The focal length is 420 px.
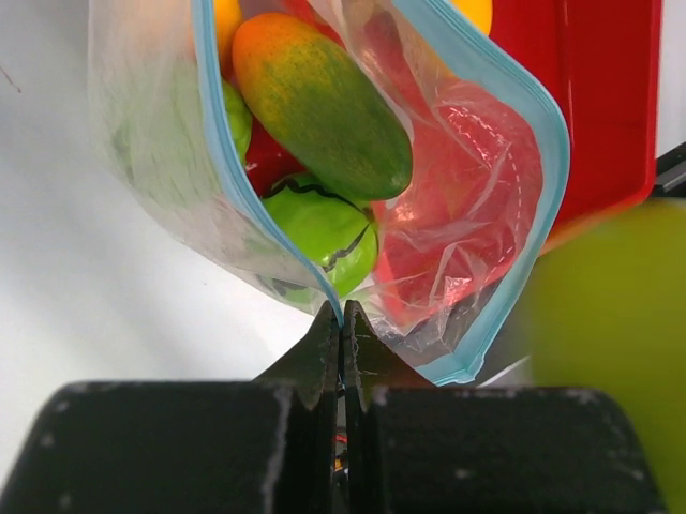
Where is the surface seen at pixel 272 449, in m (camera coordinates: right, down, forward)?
(-0.006, 0.016, 0.033)

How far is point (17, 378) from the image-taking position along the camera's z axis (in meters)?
0.316

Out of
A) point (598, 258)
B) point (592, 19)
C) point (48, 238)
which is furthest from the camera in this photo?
point (598, 258)

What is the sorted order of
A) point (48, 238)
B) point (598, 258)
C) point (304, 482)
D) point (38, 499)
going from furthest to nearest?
1. point (598, 258)
2. point (48, 238)
3. point (304, 482)
4. point (38, 499)

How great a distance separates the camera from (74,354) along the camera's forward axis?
32.5 centimetres

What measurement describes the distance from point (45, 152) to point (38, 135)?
11 mm

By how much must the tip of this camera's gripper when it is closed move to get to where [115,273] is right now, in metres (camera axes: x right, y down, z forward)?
(-0.175, -0.001, 0.167)

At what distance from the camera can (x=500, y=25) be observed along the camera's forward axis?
36.4cm

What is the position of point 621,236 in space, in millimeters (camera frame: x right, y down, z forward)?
(328, -19, 496)

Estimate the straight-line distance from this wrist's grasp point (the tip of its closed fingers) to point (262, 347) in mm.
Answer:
257

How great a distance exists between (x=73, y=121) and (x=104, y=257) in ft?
0.317

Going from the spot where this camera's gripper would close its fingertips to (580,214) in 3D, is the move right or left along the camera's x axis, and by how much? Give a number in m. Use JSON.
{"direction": "right", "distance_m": 0.217}

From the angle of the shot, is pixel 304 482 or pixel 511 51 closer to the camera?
pixel 304 482

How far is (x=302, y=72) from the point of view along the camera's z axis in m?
0.196

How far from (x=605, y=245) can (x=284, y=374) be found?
522 mm

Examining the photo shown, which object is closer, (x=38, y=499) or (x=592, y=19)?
(x=38, y=499)

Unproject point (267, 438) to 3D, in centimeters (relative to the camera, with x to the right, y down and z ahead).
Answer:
(-0.6, 1.4, 3.2)

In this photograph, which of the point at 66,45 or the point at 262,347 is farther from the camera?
the point at 262,347

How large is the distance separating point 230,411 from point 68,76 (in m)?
0.317

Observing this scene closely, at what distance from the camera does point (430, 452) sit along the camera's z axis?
0.031 metres

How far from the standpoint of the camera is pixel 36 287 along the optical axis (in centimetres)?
30.0

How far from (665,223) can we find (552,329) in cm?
18.5

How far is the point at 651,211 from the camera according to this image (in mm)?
507

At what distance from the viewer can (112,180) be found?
0.296 metres

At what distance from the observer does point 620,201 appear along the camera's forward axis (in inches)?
15.21

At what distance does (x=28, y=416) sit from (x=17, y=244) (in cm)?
14.4

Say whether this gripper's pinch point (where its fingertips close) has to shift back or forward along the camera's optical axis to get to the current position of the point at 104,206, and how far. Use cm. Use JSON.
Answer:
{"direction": "forward", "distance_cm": 15.0}
